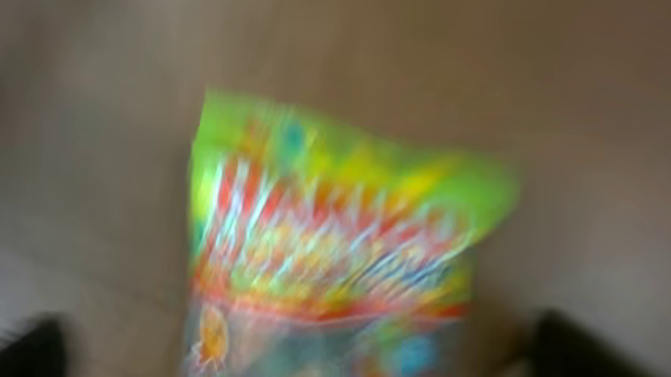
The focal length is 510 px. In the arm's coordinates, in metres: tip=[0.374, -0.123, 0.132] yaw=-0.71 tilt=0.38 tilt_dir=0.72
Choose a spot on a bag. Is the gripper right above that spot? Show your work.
Bag: pixel (337, 215)
Where the gripper would land: (283, 214)
Gap right in the image ≈ 0.023 m
Gap up in the image ≈ -0.001 m
Image right, in the arm's axes = (cos(yaw), sin(yaw)) = (cos(-0.71), sin(-0.71)) = (0.758, -0.652)
Image up, in the arm's axes = (-sin(yaw), cos(yaw)) = (0.652, 0.758)
Move = gap right × image right + gap up × image up = 0.023 × (0.758, -0.652) + (-0.001) × (0.652, 0.758) = (0.017, -0.016) m
Target = tip + move = (0.374, -0.123) + (0.017, -0.016) = (0.391, -0.139) m
Length of the move = √(0.017² + (-0.016)²) = 0.023 m
Lined up (within 0.02 m)? 0.023 ≥ 0.02, so no
